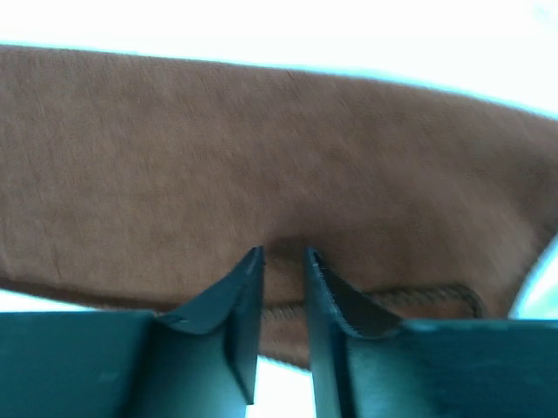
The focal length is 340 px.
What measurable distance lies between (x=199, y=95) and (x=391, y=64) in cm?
7.5

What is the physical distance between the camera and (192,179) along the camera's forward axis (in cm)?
15.7

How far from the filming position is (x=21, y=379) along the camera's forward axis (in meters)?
0.030

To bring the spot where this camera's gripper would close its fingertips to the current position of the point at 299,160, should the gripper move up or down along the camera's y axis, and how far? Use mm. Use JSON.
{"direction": "up", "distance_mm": 40}

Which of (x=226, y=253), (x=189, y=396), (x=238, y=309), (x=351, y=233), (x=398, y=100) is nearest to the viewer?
(x=189, y=396)

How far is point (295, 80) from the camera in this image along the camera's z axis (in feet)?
0.419

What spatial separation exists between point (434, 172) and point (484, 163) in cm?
1.7

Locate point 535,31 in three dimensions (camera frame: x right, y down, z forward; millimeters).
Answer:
(76, -56, 104)

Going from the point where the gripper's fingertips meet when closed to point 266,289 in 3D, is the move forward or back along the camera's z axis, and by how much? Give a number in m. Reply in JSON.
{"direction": "forward", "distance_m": 0.022}

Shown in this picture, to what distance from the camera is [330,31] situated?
0.387 ft

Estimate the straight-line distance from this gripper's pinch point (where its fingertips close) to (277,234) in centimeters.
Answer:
1.2

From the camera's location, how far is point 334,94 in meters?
0.126

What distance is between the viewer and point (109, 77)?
0.146 m

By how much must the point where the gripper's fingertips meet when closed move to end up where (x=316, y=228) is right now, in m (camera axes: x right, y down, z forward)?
(0.015, -0.012, 0.001)

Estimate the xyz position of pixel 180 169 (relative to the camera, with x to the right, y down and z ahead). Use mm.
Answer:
(-48, -21, 156)

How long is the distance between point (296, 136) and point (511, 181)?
0.265 ft

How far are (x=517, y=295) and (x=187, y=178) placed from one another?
0.492 ft

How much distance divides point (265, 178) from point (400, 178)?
0.181 ft

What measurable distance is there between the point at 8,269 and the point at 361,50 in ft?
0.810

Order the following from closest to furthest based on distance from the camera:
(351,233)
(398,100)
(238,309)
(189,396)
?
(189,396)
(238,309)
(398,100)
(351,233)

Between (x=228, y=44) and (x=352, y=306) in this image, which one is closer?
(x=352, y=306)

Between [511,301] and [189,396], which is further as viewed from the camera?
[511,301]

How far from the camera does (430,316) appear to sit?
151 mm

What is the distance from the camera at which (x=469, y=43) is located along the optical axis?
0.109 metres

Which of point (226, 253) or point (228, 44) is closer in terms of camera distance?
point (228, 44)

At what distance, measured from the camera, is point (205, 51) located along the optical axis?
13.2 centimetres

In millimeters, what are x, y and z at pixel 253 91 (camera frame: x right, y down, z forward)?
(-13, -48, 133)
